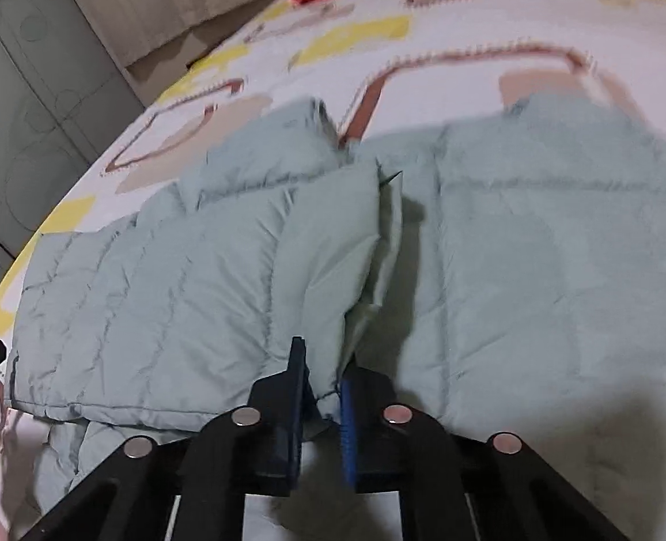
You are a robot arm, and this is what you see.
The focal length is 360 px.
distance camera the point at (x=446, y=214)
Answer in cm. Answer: 17.0
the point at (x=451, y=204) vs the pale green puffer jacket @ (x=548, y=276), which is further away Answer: point at (x=451, y=204)
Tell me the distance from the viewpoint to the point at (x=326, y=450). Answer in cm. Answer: 11.3
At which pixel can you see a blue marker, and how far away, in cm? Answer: blue marker not visible
